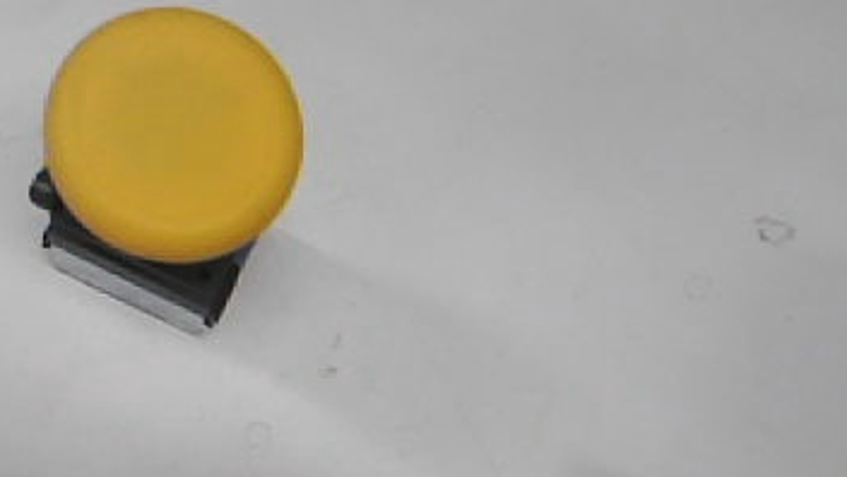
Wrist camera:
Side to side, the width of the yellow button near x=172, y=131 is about four centimetres.
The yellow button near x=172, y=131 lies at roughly seventeen centimetres from the camera.
